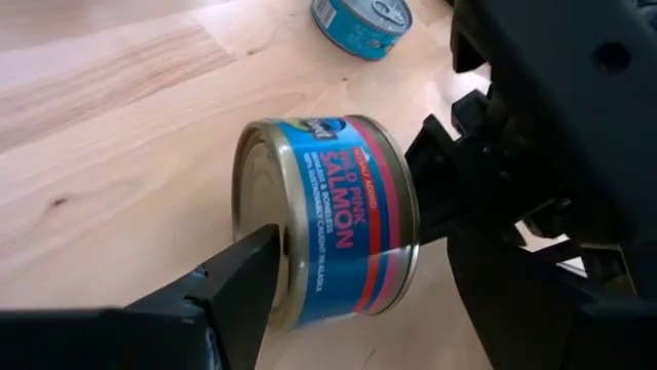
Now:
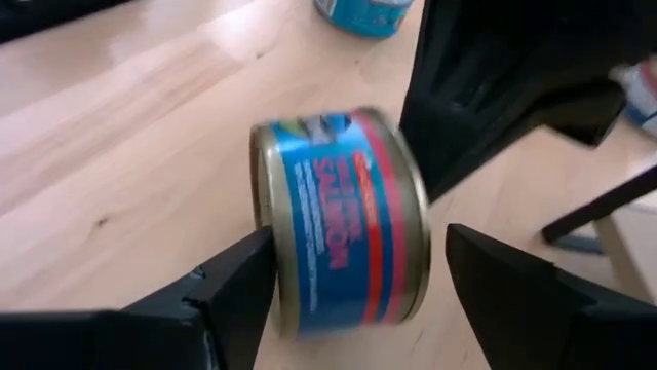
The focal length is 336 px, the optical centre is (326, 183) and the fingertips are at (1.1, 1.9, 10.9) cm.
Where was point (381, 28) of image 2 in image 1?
[373, 50]
